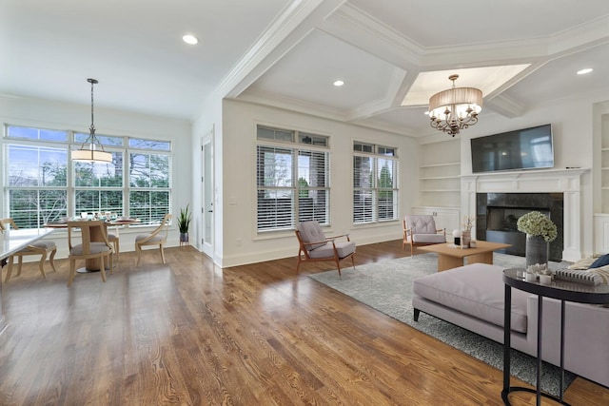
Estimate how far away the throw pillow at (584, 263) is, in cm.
246.1
